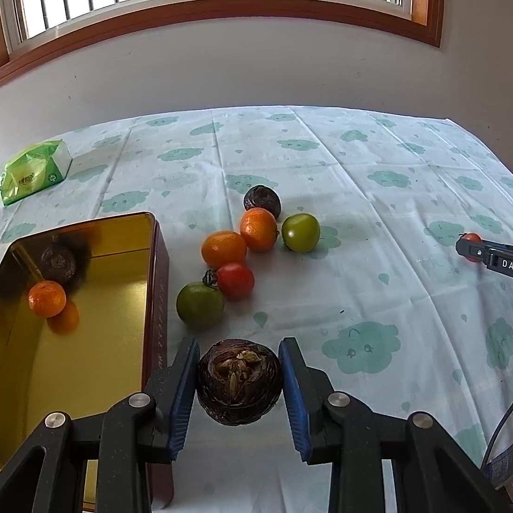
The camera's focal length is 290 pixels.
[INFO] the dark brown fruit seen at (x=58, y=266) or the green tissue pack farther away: The green tissue pack.
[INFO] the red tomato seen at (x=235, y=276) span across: 3.0 cm.
